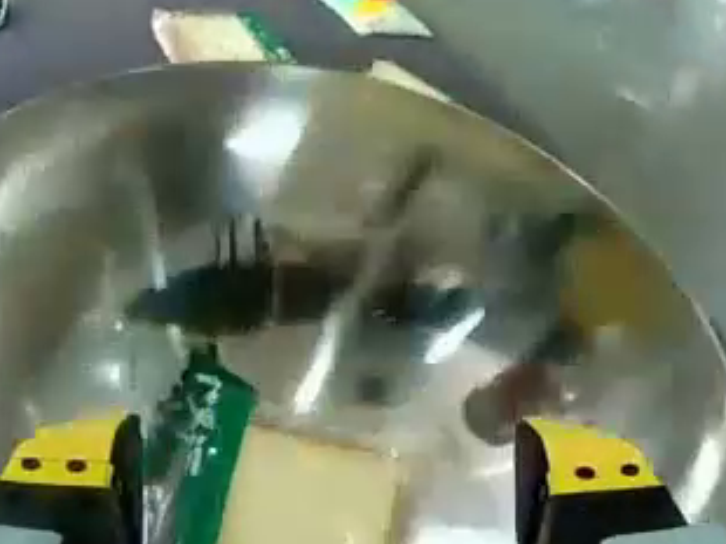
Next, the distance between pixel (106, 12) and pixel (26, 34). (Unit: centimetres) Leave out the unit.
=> 9.6
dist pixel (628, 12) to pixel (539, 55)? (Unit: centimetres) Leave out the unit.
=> 12.7
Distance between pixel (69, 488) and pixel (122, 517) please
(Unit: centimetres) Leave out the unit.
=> 1.1
